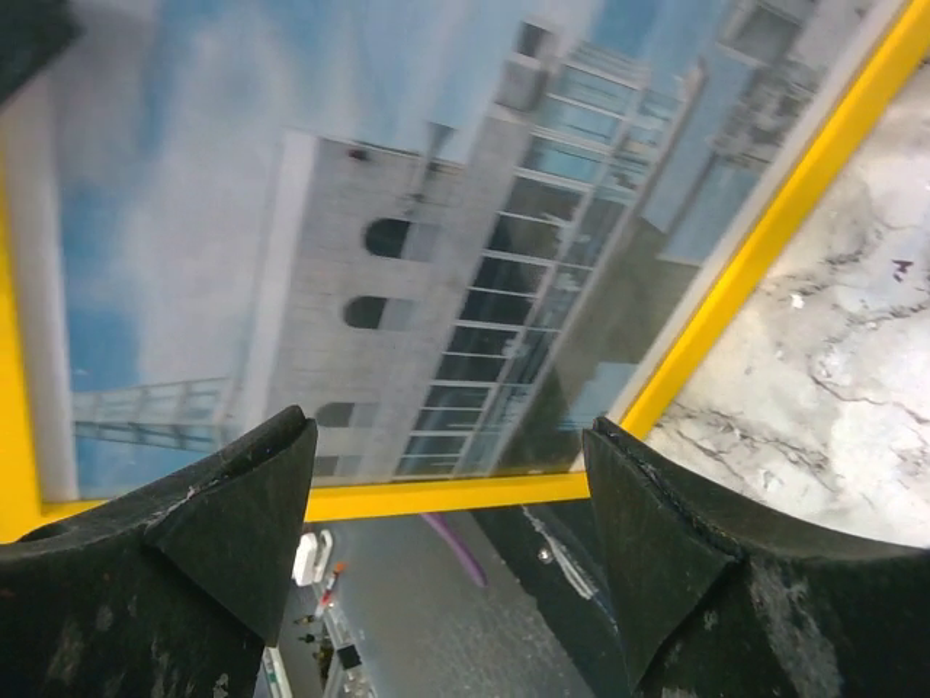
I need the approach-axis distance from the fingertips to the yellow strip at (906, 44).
~16.4 cm.

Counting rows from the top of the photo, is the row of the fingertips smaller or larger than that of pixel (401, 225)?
Larger.

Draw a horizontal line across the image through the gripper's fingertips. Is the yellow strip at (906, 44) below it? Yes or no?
No.

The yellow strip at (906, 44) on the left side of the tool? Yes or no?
No.

